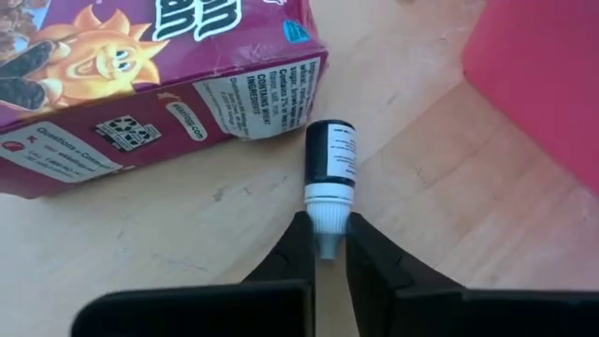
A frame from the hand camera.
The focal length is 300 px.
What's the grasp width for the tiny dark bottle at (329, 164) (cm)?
1.7 cm
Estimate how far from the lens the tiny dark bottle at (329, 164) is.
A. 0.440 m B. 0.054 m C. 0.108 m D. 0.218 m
C. 0.108 m
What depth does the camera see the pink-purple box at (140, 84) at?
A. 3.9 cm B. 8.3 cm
B. 8.3 cm
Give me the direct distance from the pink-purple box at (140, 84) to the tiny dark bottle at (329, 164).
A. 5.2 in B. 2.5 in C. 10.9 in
B. 2.5 in
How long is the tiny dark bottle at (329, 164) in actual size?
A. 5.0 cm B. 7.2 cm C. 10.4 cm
A. 5.0 cm
